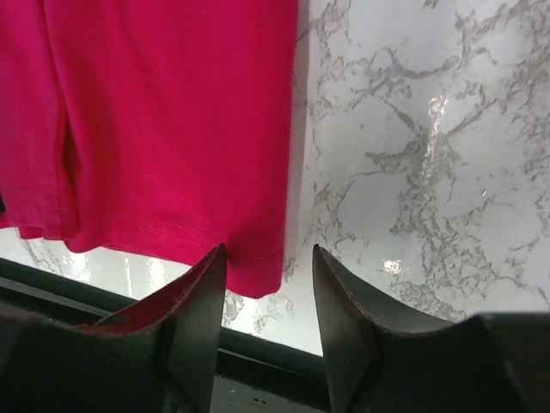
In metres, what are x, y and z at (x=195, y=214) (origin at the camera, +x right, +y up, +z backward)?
(-0.038, -0.004, -0.163)

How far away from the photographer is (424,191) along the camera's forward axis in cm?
13.5

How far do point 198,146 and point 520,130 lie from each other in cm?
12.5

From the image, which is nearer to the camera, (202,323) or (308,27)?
(202,323)

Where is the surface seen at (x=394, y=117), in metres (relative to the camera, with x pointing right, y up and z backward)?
(0.046, 0.034, -0.128)

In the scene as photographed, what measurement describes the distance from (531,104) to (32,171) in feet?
0.74

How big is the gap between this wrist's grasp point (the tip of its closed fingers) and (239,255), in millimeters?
17

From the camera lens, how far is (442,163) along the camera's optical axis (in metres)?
0.13

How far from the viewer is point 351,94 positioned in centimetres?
13.0

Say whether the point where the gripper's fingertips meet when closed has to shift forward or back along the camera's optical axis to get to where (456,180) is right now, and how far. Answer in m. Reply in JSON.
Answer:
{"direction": "back", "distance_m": 0.019}

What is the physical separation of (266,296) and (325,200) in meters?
0.06

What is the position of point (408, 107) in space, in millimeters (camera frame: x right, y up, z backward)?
(51, 37, -126)

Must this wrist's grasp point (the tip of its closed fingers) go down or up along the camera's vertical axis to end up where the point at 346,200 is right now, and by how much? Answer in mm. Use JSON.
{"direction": "up", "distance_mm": 23}

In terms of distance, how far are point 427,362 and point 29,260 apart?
0.26m

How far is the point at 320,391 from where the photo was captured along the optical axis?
19.6 centimetres

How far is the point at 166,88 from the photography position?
0.14 m

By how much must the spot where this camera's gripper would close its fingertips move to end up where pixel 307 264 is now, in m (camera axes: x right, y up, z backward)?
(0.018, -0.007, -0.015)

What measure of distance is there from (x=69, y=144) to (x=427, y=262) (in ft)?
0.59

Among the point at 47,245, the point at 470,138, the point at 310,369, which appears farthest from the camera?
the point at 47,245

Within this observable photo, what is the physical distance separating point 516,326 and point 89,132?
0.17m

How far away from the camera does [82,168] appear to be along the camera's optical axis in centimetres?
16.5

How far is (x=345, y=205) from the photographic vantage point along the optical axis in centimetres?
14.7

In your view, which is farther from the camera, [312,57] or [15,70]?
[15,70]

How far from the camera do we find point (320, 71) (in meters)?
0.13

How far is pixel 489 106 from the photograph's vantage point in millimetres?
118

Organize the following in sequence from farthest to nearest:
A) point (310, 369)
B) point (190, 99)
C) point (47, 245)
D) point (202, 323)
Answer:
point (47, 245) → point (310, 369) → point (190, 99) → point (202, 323)

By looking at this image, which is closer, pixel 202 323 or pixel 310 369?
pixel 202 323
